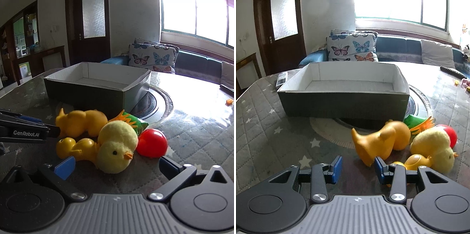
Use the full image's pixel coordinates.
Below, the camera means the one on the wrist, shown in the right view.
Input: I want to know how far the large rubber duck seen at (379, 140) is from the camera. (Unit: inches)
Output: It's about 6.9 inches away.
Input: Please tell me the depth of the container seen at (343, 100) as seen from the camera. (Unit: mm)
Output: The camera is 256 millimetres from the container seen at (343, 100).
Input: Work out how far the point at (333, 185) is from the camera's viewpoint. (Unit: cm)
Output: I'd estimate 17.5 centimetres.
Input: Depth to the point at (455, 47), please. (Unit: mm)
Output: I'd estimate 1789 millimetres.
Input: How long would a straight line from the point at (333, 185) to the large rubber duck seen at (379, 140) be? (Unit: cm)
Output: approx 9.3 centimetres
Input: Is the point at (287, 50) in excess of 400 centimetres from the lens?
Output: No.
